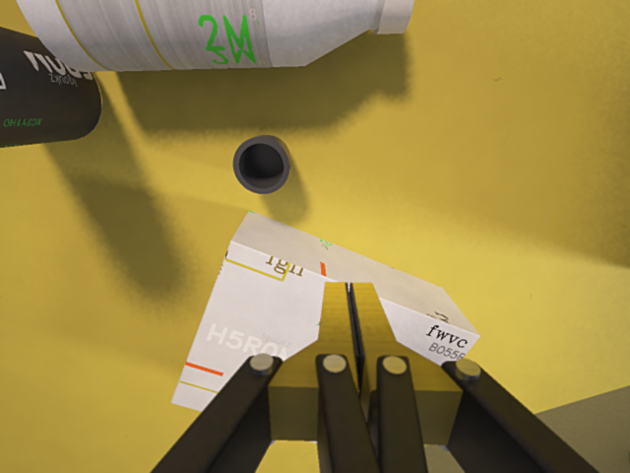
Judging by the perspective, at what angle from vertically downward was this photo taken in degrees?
22

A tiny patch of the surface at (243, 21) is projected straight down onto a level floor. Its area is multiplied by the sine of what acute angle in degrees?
59

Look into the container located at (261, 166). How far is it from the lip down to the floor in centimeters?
3.0

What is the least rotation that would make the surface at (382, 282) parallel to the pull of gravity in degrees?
0

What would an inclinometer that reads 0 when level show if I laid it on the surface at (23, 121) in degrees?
90

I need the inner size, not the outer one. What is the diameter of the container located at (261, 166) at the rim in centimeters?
2.4

